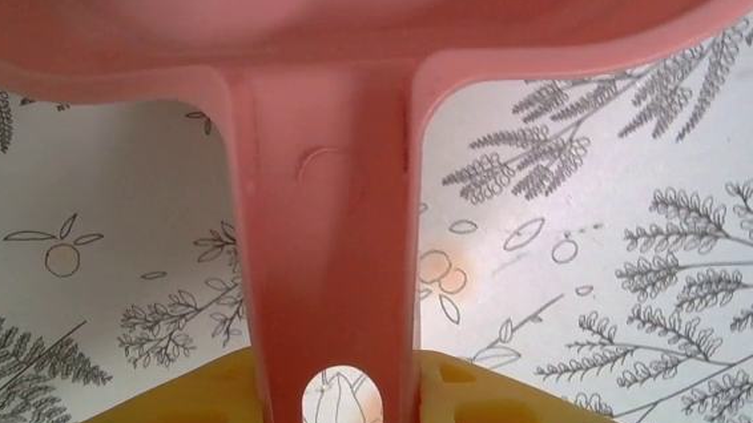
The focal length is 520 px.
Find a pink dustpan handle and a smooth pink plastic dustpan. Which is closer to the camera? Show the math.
Pink dustpan handle: pixel (325, 176), depth ~ 6.7 cm
Smooth pink plastic dustpan: pixel (314, 3), depth ~ 9.8 cm
Compare the depths: 6.7 < 9.8
Closer to the camera: pink dustpan handle
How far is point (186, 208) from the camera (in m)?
0.119
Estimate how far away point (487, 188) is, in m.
0.120
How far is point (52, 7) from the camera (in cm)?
9.6
